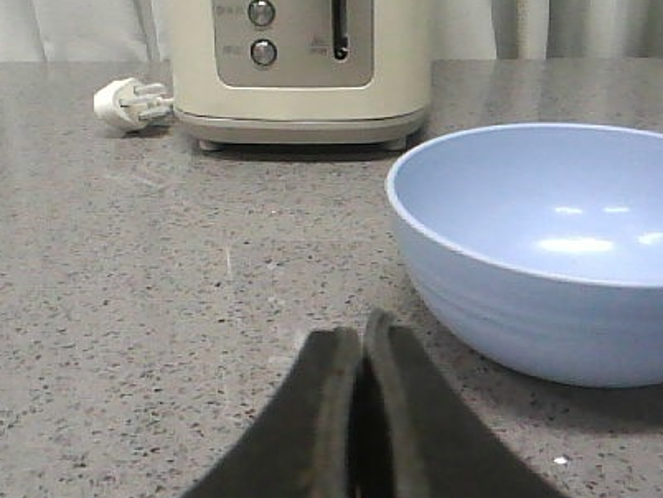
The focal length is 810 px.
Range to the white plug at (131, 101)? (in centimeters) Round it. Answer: 48 centimeters
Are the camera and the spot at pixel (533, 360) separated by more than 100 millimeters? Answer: yes
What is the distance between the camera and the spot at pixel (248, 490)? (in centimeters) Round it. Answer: 8 centimeters
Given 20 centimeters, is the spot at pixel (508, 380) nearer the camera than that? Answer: no
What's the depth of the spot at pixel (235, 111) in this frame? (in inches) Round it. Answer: 17 inches
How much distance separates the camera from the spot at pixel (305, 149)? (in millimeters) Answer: 472 millimeters
